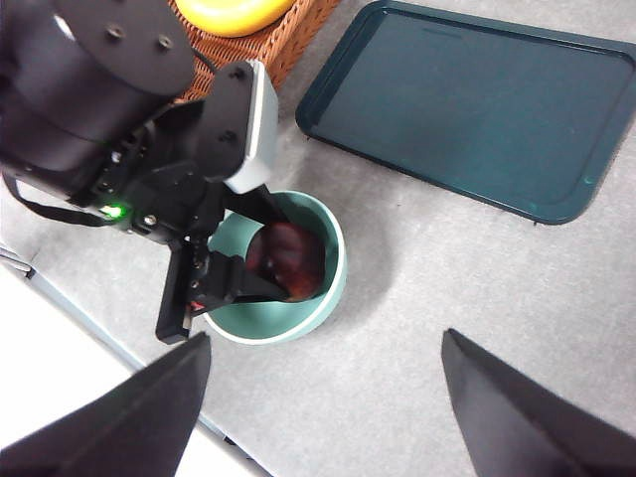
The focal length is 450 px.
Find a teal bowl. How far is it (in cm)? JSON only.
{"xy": [272, 322], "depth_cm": 33.9}
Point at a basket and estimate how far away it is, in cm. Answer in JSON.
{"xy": [281, 42], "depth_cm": 40.0}
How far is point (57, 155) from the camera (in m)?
0.18
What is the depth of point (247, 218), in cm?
34.7
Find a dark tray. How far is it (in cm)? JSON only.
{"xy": [509, 114], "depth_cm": 36.5}
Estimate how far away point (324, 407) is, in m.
0.33
